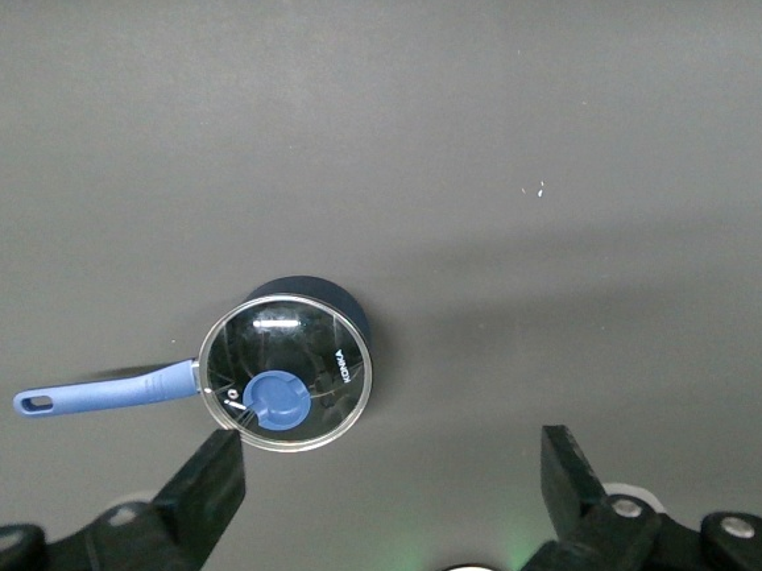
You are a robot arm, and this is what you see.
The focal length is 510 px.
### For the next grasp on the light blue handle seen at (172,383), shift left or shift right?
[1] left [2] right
1

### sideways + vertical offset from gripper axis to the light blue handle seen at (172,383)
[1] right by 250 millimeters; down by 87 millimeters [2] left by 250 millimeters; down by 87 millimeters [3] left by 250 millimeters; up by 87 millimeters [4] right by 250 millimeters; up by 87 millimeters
2

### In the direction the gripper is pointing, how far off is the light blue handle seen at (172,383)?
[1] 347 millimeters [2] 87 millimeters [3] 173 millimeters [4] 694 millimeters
1

